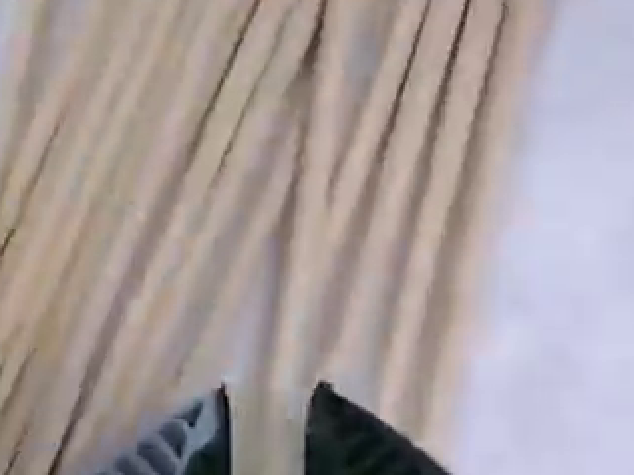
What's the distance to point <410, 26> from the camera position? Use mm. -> ~160 mm
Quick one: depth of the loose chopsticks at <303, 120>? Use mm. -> ~166 mm
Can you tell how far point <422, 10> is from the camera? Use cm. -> ~15.9 cm
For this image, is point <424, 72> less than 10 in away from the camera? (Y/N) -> Y
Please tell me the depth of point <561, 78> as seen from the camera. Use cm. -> ~15.5 cm
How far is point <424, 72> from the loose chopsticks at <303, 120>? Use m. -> ~0.023 m
